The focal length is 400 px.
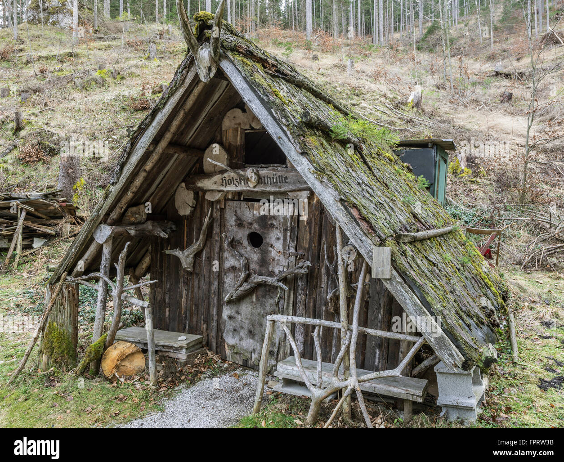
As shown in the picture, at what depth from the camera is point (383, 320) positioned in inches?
192

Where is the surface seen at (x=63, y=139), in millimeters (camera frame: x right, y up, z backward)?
(-9814, 4126, -17837)

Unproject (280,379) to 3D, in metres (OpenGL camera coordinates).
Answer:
(-0.01, -1.85, -4.97)

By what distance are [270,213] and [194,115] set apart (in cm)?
171

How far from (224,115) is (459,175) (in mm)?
14068

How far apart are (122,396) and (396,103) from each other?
20.6 meters

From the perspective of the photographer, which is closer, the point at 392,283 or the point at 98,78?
the point at 392,283

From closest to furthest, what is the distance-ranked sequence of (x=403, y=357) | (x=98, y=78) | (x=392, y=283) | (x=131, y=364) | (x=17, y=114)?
1. (x=392, y=283)
2. (x=403, y=357)
3. (x=131, y=364)
4. (x=17, y=114)
5. (x=98, y=78)

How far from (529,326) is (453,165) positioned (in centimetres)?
1108

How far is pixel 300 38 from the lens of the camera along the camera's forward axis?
109 ft

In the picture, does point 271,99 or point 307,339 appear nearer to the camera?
point 271,99

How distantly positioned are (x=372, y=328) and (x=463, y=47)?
37.8 m

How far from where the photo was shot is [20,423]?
4808 millimetres

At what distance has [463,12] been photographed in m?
45.7

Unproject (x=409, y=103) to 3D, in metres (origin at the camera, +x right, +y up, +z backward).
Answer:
(6.96, 6.92, -21.48)

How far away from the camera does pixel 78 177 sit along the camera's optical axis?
14.6 meters

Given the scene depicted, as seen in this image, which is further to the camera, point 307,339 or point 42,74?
point 42,74

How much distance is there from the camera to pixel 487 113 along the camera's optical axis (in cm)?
2280

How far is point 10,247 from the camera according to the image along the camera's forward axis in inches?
483

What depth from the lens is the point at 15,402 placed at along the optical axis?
525 centimetres

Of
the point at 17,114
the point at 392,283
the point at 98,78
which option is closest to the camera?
the point at 392,283

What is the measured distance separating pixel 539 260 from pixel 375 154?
836 cm

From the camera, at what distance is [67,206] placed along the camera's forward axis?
13123mm
